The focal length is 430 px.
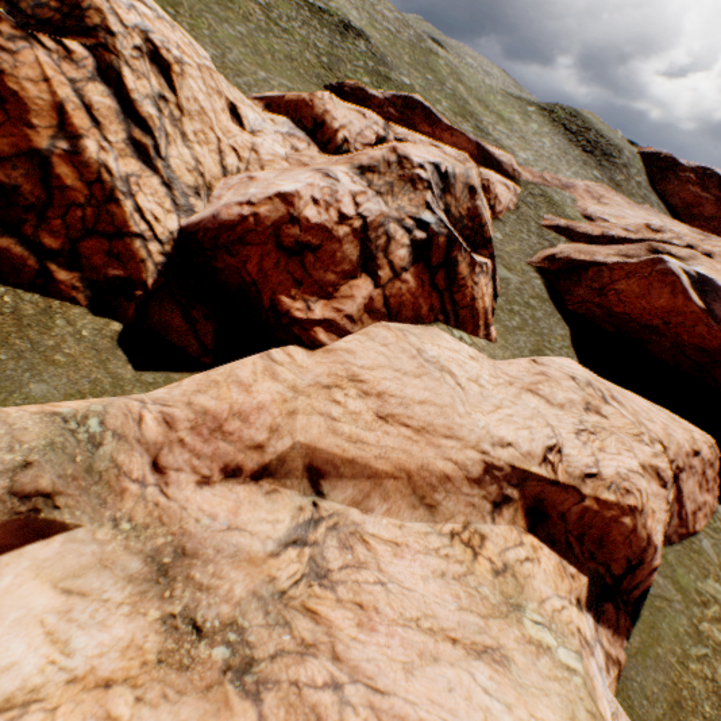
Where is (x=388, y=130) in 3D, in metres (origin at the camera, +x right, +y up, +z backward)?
(1.91, 15.24, -28.26)

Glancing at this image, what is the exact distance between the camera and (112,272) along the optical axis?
13.8m

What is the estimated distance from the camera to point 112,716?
677cm

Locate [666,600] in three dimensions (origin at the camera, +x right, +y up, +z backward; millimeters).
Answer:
(11045, -8609, -15145)

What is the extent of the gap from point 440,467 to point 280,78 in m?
31.3

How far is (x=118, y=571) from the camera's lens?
29.5ft

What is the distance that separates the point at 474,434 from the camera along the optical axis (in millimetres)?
13626

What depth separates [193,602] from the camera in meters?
8.51

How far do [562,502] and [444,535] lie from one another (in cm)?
399

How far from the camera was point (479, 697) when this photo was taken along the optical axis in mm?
6929

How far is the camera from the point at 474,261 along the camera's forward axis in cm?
1953

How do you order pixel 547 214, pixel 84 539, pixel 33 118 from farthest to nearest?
1. pixel 547 214
2. pixel 33 118
3. pixel 84 539

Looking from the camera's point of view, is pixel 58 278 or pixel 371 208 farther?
pixel 371 208

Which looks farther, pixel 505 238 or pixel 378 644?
pixel 505 238

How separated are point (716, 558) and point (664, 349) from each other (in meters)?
13.3

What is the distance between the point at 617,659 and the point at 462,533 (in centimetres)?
605

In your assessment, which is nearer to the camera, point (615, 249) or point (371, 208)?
point (371, 208)

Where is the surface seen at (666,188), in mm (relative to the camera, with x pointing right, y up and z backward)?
(43451, 24461, -58794)

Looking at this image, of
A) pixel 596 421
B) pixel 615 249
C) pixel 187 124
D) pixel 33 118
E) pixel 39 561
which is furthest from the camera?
pixel 615 249

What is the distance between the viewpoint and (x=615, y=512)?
12522mm

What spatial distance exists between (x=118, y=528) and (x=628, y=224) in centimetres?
4326

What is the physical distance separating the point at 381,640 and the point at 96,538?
6.42m

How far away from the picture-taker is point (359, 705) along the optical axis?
6817 millimetres
